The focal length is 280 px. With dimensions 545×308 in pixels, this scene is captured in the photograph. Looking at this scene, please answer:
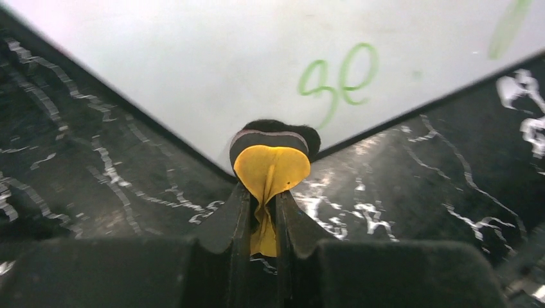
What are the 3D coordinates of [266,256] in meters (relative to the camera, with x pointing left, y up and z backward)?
(0.001, -0.059, -0.163)

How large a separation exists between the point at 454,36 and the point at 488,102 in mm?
96

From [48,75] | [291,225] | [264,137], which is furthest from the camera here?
[48,75]

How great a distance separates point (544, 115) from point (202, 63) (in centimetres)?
20.6

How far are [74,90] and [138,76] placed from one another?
88 millimetres

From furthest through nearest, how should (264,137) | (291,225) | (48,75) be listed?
(48,75) → (264,137) → (291,225)

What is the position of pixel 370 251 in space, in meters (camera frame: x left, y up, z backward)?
(-0.012, -0.011, -0.033)

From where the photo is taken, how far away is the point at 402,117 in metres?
0.165

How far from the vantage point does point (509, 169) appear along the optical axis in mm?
169

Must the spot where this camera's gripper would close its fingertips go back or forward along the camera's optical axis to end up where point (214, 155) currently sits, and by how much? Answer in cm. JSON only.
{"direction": "back", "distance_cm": 2.0}

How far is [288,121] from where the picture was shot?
0.121 meters

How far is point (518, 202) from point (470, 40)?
0.422ft

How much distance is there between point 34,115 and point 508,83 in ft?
0.921

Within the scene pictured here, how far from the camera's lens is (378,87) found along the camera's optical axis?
0.112 m

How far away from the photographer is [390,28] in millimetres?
94

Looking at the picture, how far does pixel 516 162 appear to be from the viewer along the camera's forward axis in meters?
0.169

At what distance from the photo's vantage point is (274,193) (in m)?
0.124

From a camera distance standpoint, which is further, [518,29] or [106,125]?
[106,125]

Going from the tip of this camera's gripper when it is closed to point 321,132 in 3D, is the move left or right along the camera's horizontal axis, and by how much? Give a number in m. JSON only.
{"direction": "right", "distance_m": 0.027}

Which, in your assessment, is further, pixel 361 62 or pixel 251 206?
pixel 251 206

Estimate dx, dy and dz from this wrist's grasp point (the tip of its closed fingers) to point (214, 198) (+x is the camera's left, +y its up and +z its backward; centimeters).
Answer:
(2.8, -0.7, -1.2)

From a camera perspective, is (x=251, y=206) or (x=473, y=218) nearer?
(x=251, y=206)

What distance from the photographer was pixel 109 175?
0.158 meters

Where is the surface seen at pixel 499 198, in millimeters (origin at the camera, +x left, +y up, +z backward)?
(-144, -26, -169)

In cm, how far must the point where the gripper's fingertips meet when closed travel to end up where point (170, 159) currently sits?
5.7

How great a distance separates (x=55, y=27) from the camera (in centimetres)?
8.2

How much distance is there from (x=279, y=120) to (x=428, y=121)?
0.102 m
